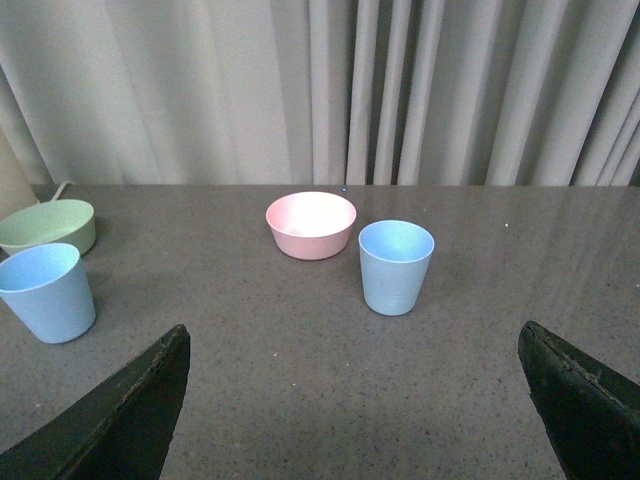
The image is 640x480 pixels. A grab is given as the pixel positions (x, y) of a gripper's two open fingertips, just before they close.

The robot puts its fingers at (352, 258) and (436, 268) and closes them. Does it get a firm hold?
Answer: Yes

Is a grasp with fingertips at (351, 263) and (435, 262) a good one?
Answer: Yes

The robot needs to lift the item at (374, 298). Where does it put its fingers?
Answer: [[352, 257], [436, 266]]

